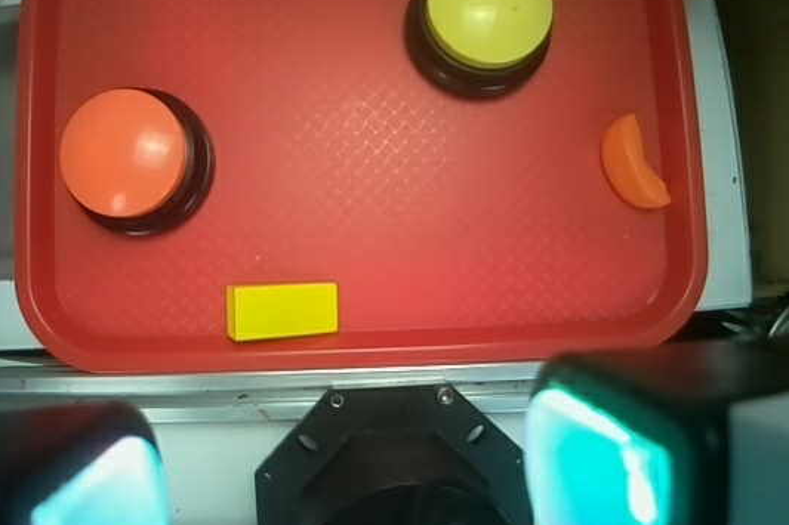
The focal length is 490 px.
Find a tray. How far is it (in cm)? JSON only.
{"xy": [345, 191], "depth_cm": 28.8}
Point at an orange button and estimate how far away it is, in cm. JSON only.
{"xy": [128, 154], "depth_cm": 25.3}
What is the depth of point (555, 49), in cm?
29.4
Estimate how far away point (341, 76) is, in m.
0.29
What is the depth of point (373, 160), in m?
0.29
